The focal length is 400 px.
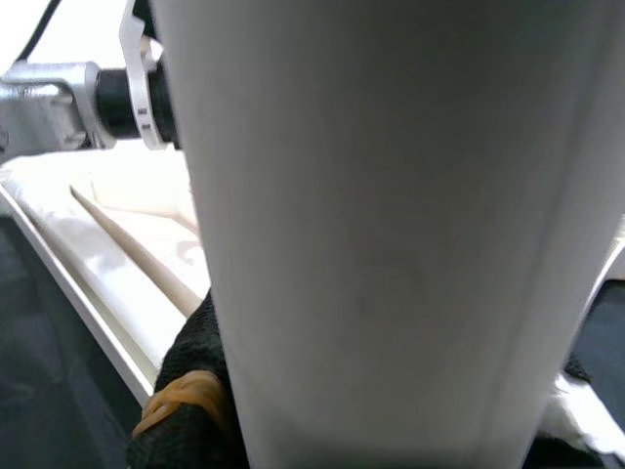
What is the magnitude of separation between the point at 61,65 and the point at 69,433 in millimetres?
207

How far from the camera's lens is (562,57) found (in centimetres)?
3.8

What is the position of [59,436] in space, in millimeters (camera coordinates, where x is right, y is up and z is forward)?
(-118, -96, 187)

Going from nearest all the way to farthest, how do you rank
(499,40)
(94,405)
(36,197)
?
(499,40), (94,405), (36,197)

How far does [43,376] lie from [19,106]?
0.156 meters

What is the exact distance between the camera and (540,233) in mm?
45

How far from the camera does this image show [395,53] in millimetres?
38

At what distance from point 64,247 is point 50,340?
0.226 feet

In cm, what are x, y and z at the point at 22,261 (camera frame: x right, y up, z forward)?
(-21.5, -2.2, 29.6)

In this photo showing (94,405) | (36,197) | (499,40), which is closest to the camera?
(499,40)

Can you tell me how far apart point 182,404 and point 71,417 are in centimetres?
18.0

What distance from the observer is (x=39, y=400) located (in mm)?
203

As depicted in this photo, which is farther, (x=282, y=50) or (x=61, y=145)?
(x=61, y=145)

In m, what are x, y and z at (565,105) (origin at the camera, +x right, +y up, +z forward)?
(0.025, 0.013, 0.039)

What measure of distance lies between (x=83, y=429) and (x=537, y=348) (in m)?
0.210

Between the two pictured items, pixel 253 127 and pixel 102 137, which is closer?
pixel 253 127

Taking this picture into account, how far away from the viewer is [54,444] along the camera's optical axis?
0.605 ft

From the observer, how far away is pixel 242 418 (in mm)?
62

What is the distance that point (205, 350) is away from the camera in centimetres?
6.6

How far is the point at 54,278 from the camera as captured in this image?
277 millimetres

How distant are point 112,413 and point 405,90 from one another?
217 mm

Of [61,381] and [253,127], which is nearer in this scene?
[253,127]

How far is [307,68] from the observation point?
0.131 feet
